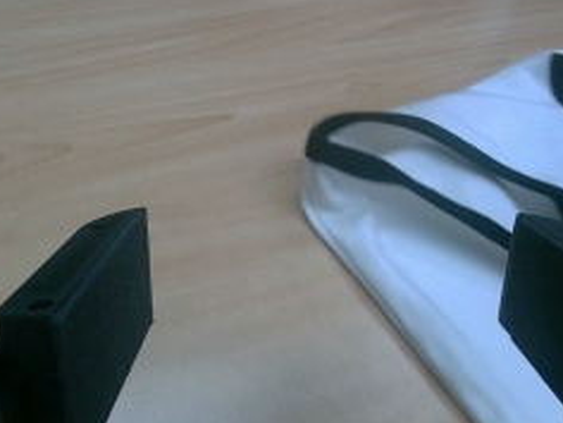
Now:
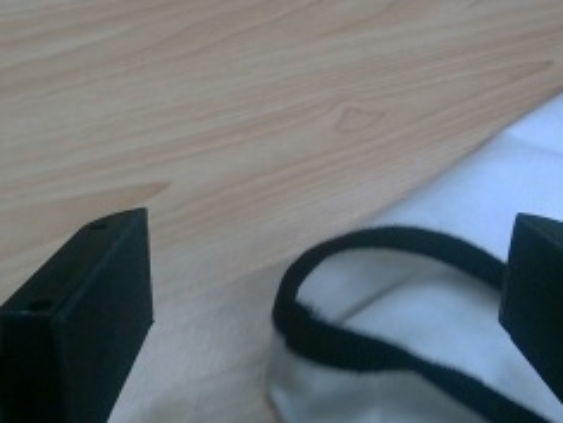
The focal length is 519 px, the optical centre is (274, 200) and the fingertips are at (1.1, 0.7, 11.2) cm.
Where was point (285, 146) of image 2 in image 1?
[311, 99]
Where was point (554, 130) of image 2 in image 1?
[500, 85]
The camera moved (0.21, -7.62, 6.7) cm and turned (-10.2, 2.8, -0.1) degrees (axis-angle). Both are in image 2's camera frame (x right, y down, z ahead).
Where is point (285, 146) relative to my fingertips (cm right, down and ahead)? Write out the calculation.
Match in image 1: (311, 99)
Lens distortion: small
Corrected for the turn = (311, 99) rotated by (10.2, -2.8, 0.1) degrees = (287, -1)
Disparity in y = -1 - 146 = -147 px
Pixels from centre = -1 - 200 = -201 px
Depth = (focal length * move down - pixels from centre * move ahead) / disparity = (519 * (-7.62) - (-201) * 6.7) / (-147) = (-3954.78 - (-1346.7)) / (-147) = -2608.08 / (-147) = 17.7 cm
Right of the camera = (x - centre x) * depth / focal length = (285 - 274) * 17.7 / 519 = 0.4 cm
Down from the camera = (y - centre y) * depth / focal length = (146 - 200) * 17.7 / 519 = -1.8 cm
Offset = (right, down, depth) - fingertips = (0.4, -1.8, 17.7) - (1.1, 0.7, 11.2) = (-0.7, -2.5, 6.5) cm
Between the fingers? no
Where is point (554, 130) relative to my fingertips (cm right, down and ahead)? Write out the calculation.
Match in image 1: (500, 85)
Lens distortion: small
Corrected for the turn = (500, 85) rotated by (10.2, -2.8, 0.1) degrees = (483, -13)
Disparity in y = -13 - 130 = -143 px
Pixels from centre = -13 - 200 = -213 px
Depth = (focal length * move down - pixels from centre * move ahead) / disparity = (519 * (-7.62) - (-213) * 6.7) / (-143) = (-3954.78 - (-1427.1)) / (-143) = -2527.68 / (-143) = 17.7 cm
Right of the camera = (x - centre x) * depth / focal length = (554 - 274) * 17.7 / 519 = 9.5 cm
Down from the camera = (y - centre y) * depth / focal length = (130 - 200) * 17.7 / 519 = -2.4 cm
Offset = (right, down, depth) - fingertips = (9.5, -2.4, 17.7) - (1.1, 0.7, 11.2) = (8.4, -3.1, 6.5) cm
Between the fingers? no
